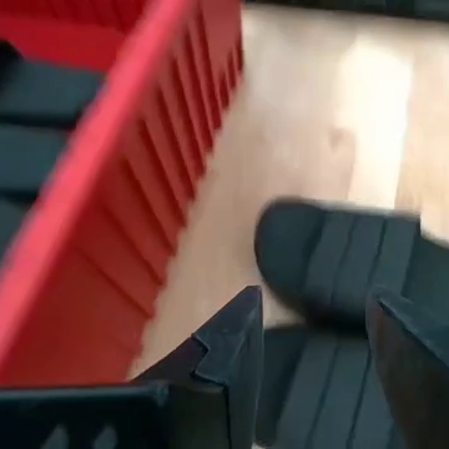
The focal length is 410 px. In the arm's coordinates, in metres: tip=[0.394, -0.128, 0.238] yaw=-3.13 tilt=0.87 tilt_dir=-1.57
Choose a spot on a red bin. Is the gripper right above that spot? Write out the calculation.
Red bin: at (53, 334)
Spot straight below the gripper: (292, 395)
Offset right in the picture ≈ -0.120 m
Offset up in the picture ≈ 0.014 m
Picture right, in the arm's axes = (cos(yaw), sin(yaw)) = (cos(-3.13), sin(-3.13)) = (-1.000, -0.012)
Picture up, in the arm's axes = (-sin(yaw), cos(yaw)) = (0.012, -1.000)
Move = offset right × picture right + offset up × picture up = -0.120 × (-1.000, -0.012) + 0.014 × (0.012, -1.000) = (0.120, -0.013) m
Goal = tip + move = (0.394, -0.128) + (0.120, -0.013) = (0.514, -0.141) m
Length of the move = √(0.120² + (-0.013)²) = 0.121 m
Lined up (within 0.02 m)? 0.121 ≥ 0.02, so no
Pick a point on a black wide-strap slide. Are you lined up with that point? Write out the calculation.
Black wide-strap slide: at (334, 250)
Spot straight below the gripper: (292, 395)
Offset right in the picture ≈ 0.035 m
Offset up in the picture ≈ 0.108 m
Picture right, in the arm's axes = (cos(yaw), sin(yaw)) = (cos(-3.13), sin(-3.13)) = (-1.000, -0.012)
Picture up, in the arm's axes = (-sin(yaw), cos(yaw)) = (0.012, -1.000)
Move = offset right × picture right + offset up × picture up = 0.035 × (-1.000, -0.012) + 0.108 × (0.012, -1.000) = (-0.034, -0.108) m
Goal = tip + move = (0.394, -0.128) + (-0.034, -0.108) = (0.360, -0.236) m
Length of the move = √((-0.034)² + (-0.108)²) = 0.113 m
Lined up (within 0.02 m)? 0.113 ≥ 0.02, so no
